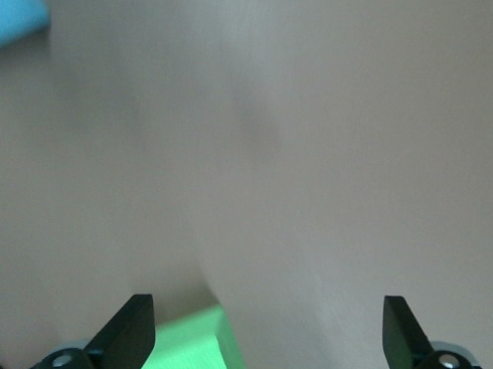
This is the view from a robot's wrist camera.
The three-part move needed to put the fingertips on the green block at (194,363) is 6.0 centimeters left, 8.4 centimeters down and 10.4 centimeters forward.
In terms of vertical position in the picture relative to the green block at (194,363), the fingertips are further up.
